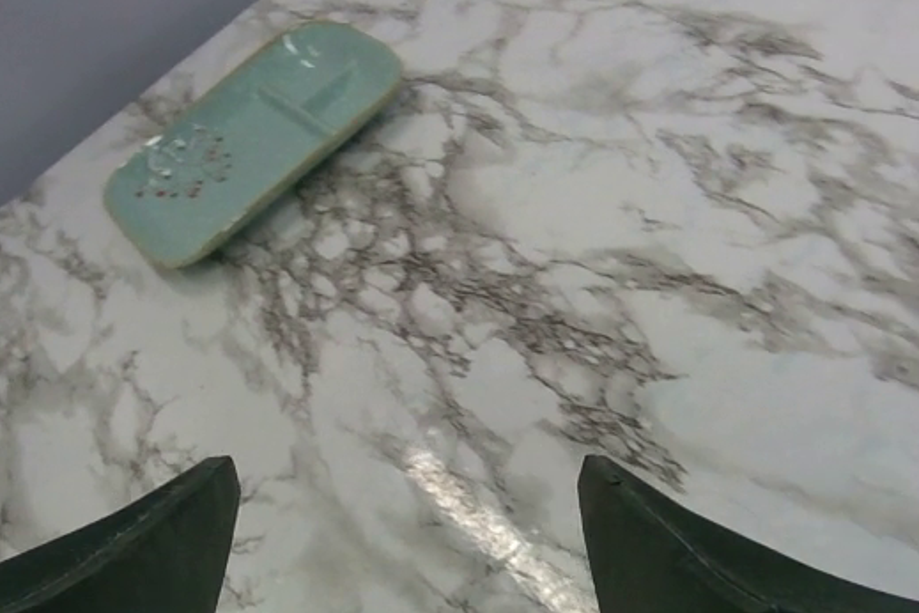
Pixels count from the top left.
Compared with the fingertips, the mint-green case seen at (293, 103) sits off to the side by 9.2 centimetres left.
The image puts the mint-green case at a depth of 50.0 centimetres.
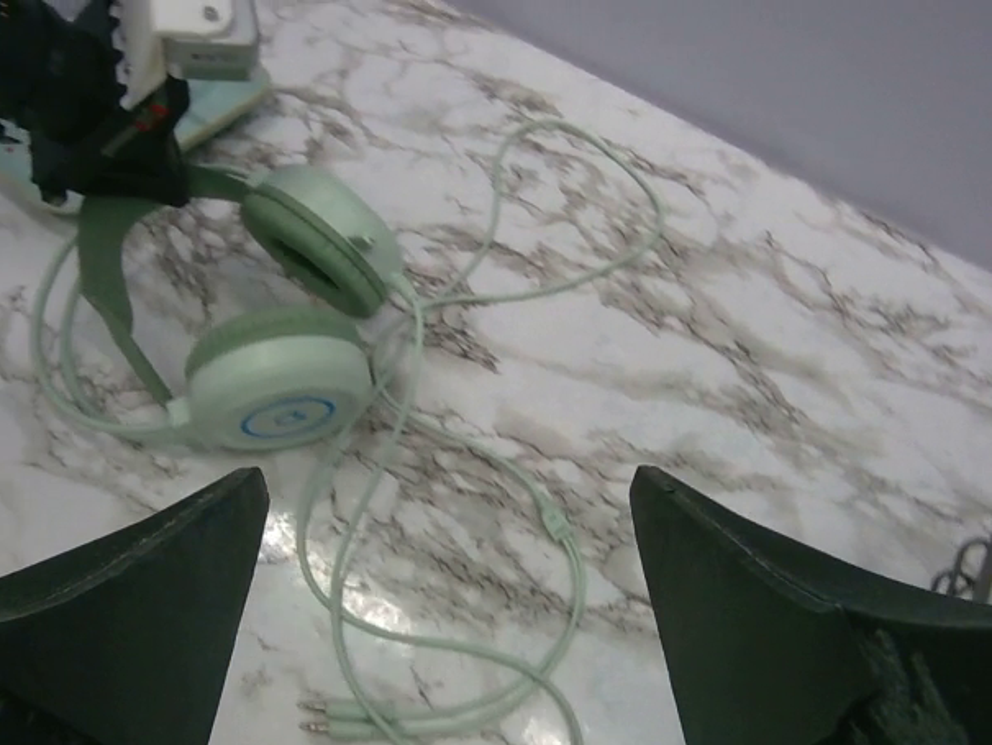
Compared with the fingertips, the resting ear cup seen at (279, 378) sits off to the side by 8.2 centimetres left.
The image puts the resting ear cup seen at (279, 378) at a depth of 29.7 centimetres.
